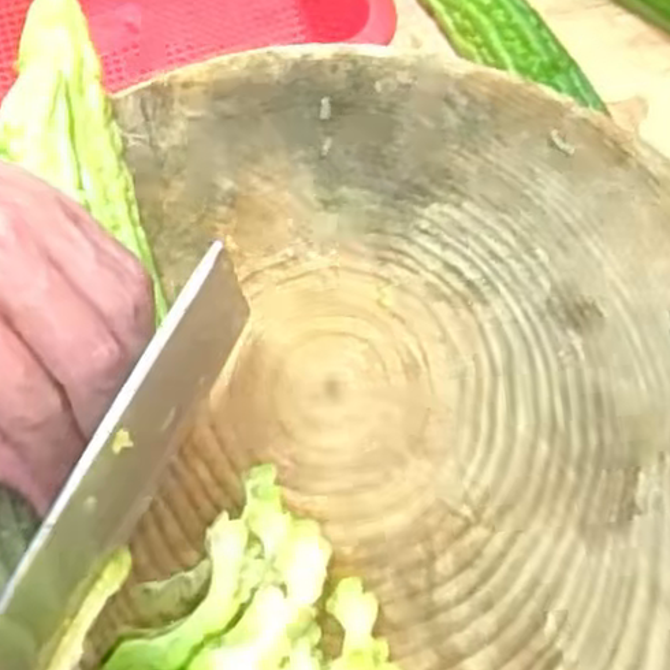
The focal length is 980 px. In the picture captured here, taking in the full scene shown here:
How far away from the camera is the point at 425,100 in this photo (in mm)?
410

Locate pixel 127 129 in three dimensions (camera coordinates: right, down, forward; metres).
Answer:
(-0.089, -0.088, 0.413)

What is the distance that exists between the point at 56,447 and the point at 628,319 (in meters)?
0.217

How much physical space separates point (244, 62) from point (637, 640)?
0.896ft

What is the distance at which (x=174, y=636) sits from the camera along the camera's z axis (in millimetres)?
364

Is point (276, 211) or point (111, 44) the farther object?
point (111, 44)

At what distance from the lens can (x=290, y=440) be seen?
384 mm

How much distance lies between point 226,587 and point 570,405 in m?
0.144

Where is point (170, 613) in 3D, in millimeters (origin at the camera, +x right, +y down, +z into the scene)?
(-60, 101, 372)

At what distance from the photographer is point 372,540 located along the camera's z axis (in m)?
0.375

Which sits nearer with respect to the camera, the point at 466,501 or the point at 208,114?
the point at 466,501

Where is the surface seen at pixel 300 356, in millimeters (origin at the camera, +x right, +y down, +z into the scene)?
(-14, 8, 390)

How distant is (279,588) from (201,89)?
20.6 centimetres

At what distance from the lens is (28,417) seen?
30.5 centimetres

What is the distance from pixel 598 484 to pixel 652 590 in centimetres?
3.9

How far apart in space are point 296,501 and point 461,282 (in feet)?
0.350

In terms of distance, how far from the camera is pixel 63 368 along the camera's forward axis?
306 mm

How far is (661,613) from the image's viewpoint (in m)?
0.360

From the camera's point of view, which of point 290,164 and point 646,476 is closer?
point 646,476

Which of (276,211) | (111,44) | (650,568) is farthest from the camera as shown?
(111,44)

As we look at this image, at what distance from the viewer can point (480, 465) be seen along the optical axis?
37.5 cm

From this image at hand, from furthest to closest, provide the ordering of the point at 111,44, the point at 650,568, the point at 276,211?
the point at 111,44, the point at 276,211, the point at 650,568

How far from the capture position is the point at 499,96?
0.407 metres
